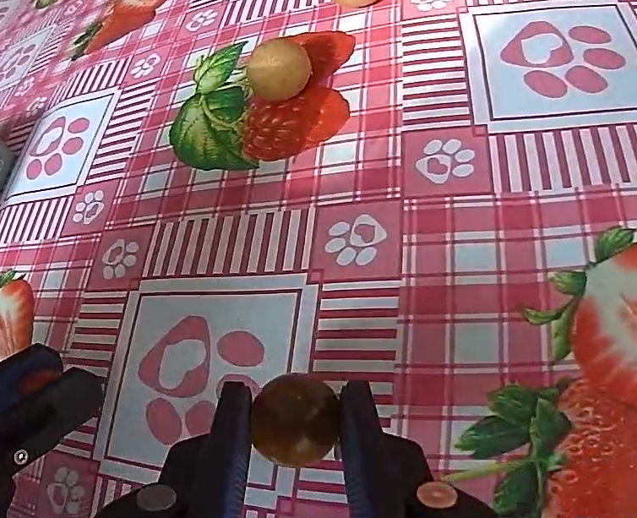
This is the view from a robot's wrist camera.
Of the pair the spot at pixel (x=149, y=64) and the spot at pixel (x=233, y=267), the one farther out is the spot at pixel (x=149, y=64).
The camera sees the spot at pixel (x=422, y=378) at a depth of 5.4 inches.
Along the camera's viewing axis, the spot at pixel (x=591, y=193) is 5.6 inches out.
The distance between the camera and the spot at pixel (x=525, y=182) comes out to 6.0 inches.
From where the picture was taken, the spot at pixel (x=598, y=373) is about 4.7 inches away.
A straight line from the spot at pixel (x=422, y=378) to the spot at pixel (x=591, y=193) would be 3.0 inches long.
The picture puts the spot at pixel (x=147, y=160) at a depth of 8.7 inches.
